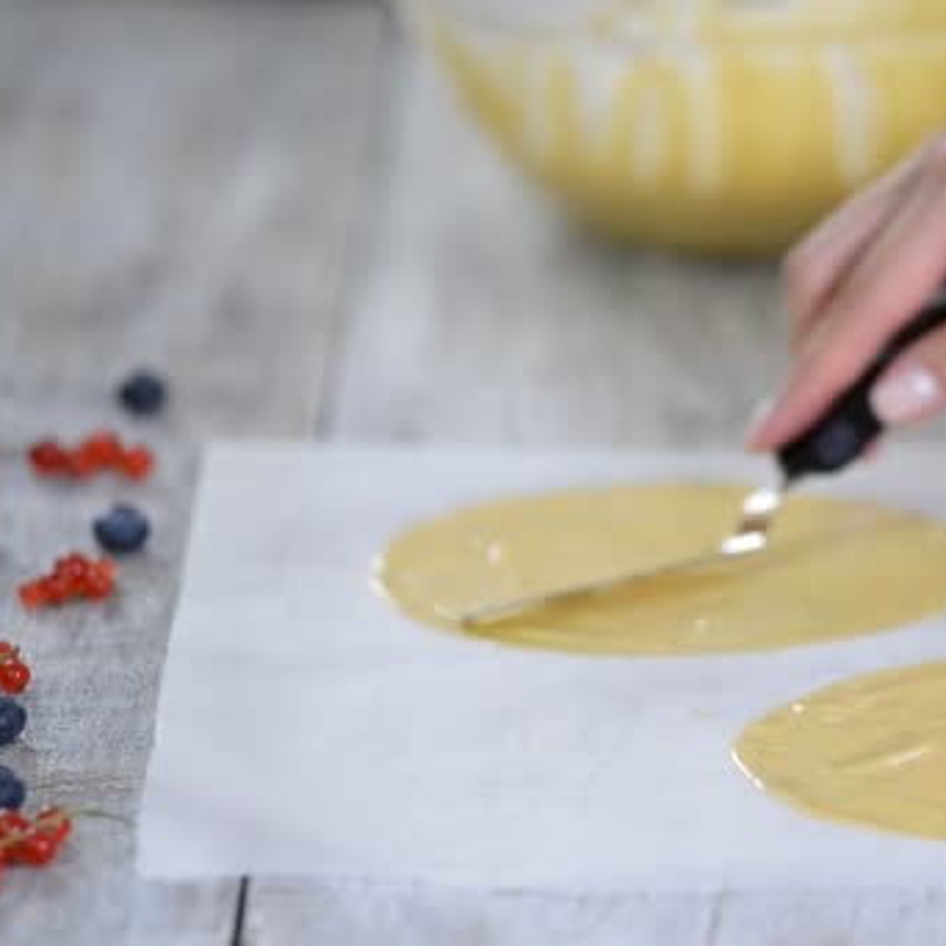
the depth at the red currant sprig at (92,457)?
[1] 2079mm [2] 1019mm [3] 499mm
[2]
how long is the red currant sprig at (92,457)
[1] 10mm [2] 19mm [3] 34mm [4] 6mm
[3]
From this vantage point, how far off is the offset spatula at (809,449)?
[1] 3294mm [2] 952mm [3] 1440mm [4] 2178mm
[2]
